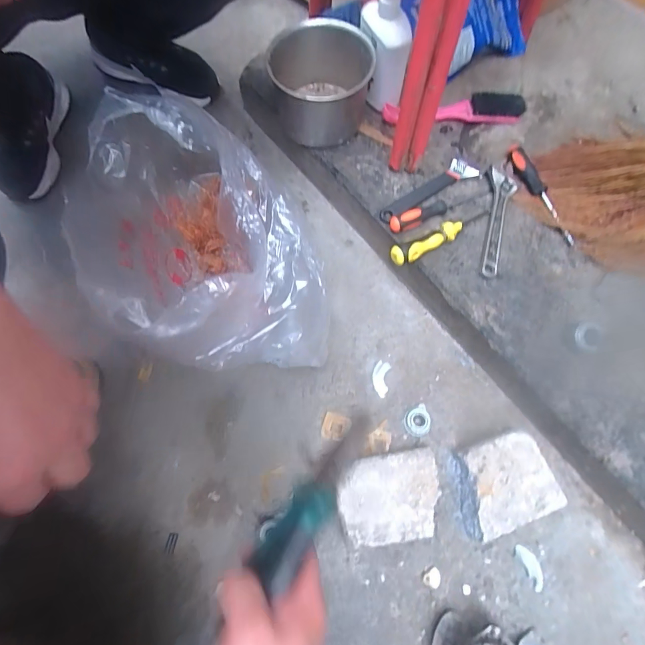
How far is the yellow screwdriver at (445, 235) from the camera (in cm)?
56.0
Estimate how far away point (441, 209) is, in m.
0.564
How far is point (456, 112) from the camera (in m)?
0.612
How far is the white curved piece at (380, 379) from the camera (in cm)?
60.0
